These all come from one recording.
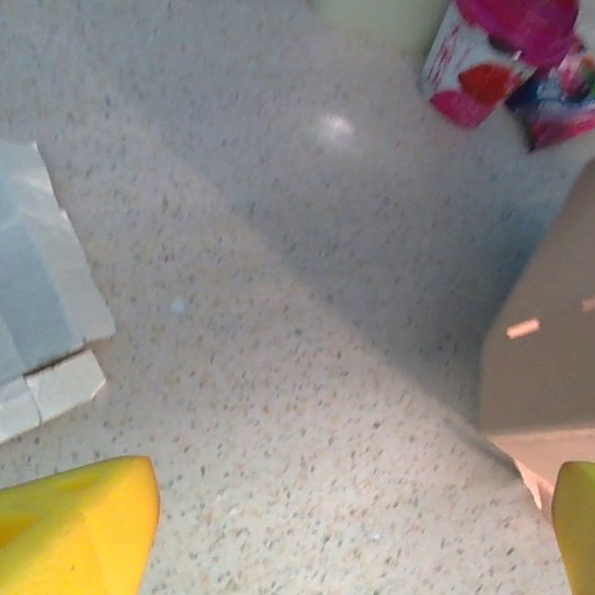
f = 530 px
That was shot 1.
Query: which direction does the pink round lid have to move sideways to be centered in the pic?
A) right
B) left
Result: B
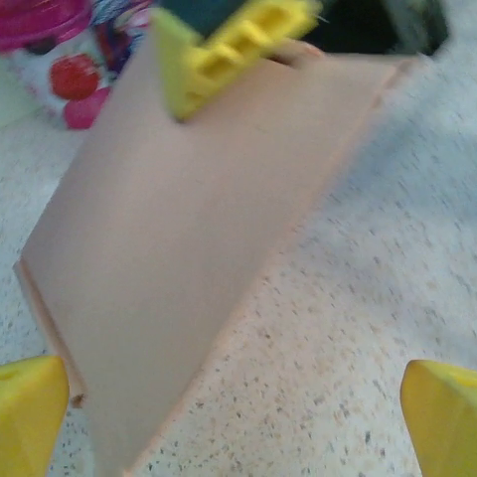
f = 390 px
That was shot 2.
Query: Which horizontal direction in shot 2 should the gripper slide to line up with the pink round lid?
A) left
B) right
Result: A
